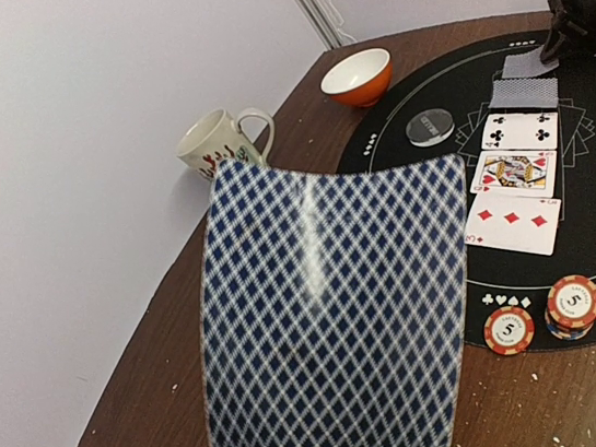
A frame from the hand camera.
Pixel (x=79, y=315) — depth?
about 494 millimetres
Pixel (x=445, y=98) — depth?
about 449 millimetres
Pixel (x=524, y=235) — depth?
about 274 millimetres
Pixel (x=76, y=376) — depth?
about 485 millimetres
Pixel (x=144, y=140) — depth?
about 558 millimetres
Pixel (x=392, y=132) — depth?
about 467 millimetres
